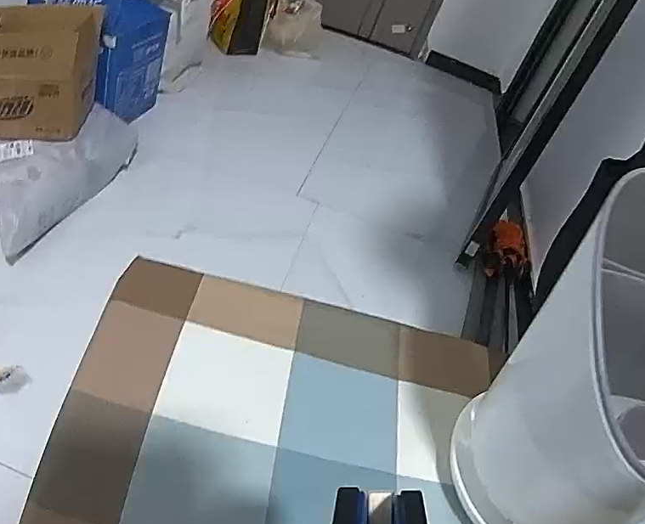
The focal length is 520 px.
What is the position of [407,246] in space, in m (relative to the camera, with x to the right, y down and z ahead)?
(0.184, -0.035, 1.141)

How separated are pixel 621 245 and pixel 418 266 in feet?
2.960

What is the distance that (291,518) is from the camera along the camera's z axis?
216 mm

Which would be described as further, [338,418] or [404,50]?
[404,50]

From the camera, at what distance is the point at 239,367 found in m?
0.273

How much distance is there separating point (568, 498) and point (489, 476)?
1.73 inches

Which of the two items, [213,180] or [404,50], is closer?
[213,180]

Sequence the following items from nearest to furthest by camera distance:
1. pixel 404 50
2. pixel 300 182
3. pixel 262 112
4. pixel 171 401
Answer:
pixel 171 401 → pixel 300 182 → pixel 262 112 → pixel 404 50

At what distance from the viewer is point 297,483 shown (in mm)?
230

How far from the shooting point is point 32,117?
0.848 metres

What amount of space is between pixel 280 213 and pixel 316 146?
34.0cm

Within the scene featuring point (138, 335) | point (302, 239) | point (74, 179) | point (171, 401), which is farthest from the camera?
point (302, 239)

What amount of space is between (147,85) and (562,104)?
0.946 m

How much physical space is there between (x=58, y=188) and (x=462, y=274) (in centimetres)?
84.2

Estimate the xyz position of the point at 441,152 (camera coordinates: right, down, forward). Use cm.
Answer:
(35.6, -34.8, 157.6)

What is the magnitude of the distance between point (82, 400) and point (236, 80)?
148.8cm

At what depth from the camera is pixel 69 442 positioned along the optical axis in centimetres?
21.2

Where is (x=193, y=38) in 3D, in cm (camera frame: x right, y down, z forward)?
(-37.0, -64.7, 136.8)

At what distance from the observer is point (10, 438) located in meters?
0.595

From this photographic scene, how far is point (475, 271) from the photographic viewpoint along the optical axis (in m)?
1.131

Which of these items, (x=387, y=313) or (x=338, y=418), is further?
(x=387, y=313)

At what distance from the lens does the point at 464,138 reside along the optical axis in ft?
5.642

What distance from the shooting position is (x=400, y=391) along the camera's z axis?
0.291 meters
